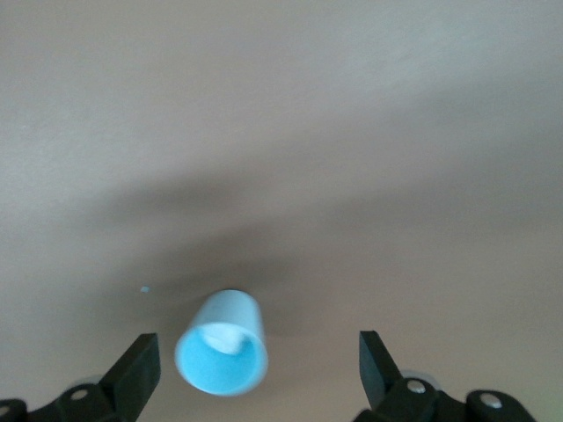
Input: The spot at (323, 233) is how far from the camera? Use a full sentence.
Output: Measured from the camera, the spot at (323, 233) is 14.2 inches away.
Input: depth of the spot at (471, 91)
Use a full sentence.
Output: In camera coordinates, the spot at (471, 91) has a depth of 12.8 inches.
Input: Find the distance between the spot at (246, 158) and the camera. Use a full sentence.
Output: The estimated depth of the spot at (246, 158) from the camera is 13.4 inches.
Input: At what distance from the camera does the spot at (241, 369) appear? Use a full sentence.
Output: From where the picture was taken, the spot at (241, 369) is about 12.6 inches away.
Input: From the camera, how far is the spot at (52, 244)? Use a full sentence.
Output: The camera is separated from the spot at (52, 244) by 14.1 inches.
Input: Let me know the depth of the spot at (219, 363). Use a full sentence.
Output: The z-distance from the camera to the spot at (219, 363) is 12.8 inches.
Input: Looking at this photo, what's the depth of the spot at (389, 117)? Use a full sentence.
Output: The spot at (389, 117) is at a depth of 13.0 inches.
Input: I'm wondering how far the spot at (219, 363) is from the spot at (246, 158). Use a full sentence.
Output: Taking depth into account, the spot at (246, 158) and the spot at (219, 363) are 7.9 inches apart.
